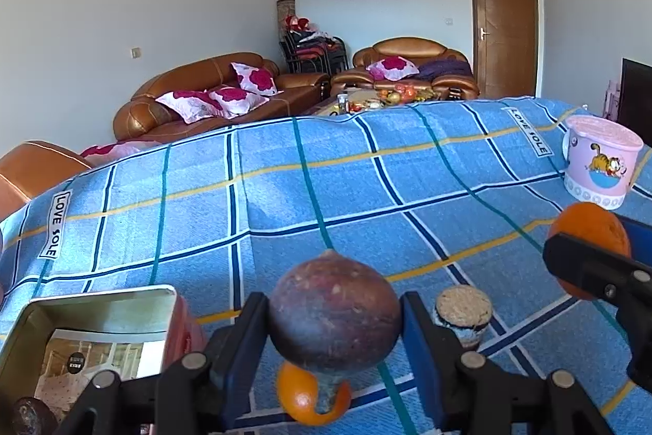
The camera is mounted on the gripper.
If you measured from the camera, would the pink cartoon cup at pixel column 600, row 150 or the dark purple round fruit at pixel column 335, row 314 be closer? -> The dark purple round fruit
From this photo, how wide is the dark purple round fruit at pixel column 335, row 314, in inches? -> 1.8 in
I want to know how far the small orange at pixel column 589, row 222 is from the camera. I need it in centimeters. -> 10.3 cm
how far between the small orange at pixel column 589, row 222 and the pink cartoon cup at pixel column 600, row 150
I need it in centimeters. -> 22.5 cm
